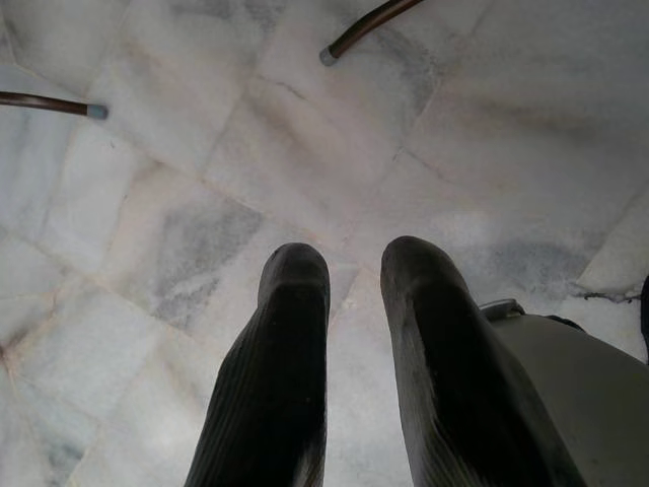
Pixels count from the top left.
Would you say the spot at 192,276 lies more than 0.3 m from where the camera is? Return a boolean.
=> true
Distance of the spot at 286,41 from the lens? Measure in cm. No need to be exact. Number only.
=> 65
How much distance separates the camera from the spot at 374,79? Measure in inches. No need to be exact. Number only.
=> 25
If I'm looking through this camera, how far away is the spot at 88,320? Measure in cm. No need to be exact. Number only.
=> 75
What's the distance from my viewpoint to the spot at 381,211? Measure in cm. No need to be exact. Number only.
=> 63
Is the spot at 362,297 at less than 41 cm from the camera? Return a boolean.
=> false
